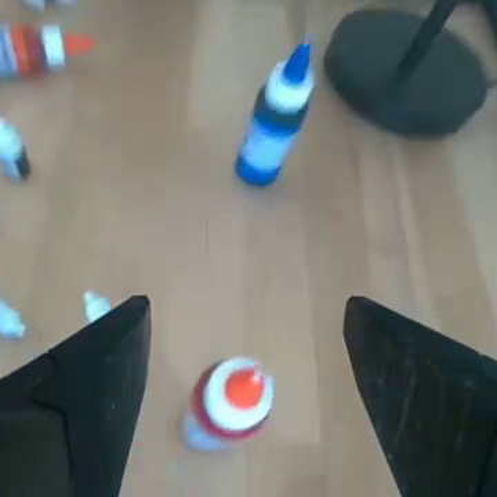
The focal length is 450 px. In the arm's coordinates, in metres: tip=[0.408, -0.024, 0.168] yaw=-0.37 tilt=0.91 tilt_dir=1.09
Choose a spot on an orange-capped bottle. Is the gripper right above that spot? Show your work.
Orange-capped bottle: pixel (231, 402)
Spot straight below the gripper: (188, 433)
Offset right in the picture ~ 0.008 m
Offset up in the picture ~ -0.001 m
Picture right, in the arm's axes = (cos(yaw), sin(yaw)) = (cos(-0.37), sin(-0.37)) = (0.932, -0.362)
Picture up, in the arm's axes = (-sin(yaw), cos(yaw)) = (0.362, 0.932)
Move = offset right * picture right + offset up * picture up = 0.008 * (0.932, -0.362) + (-0.001) * (0.362, 0.932) = (0.007, -0.004) m
New position = tip + move = (0.408, -0.024) + (0.007, -0.004) = (0.415, -0.028) m
Distance to move = sqrt(0.007**2 + (-0.004)**2) = 0.008 m
Lined up (within 0.02 m)? 0.008 < 0.02, so yes
